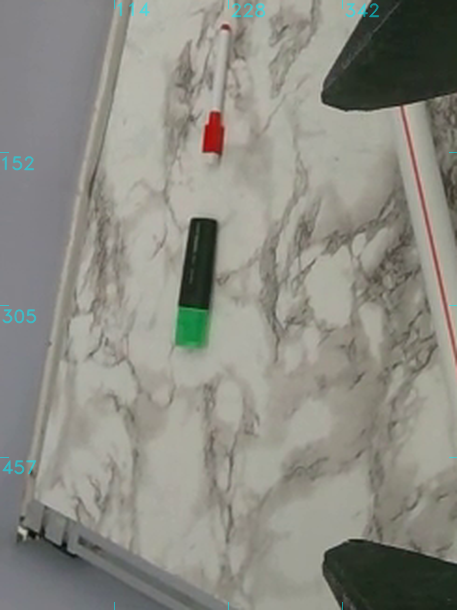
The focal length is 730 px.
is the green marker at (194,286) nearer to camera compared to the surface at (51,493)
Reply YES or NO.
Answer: YES.
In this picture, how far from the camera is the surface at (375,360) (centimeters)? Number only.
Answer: 51.8
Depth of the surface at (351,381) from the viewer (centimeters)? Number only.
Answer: 52.7
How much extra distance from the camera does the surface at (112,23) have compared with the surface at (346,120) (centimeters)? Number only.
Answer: 12.3
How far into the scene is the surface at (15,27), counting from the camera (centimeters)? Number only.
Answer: 58.4
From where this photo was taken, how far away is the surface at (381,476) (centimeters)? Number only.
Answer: 51.4
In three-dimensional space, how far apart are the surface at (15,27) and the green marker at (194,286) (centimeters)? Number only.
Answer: 25.2
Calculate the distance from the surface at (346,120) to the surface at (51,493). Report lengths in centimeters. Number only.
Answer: 42.8
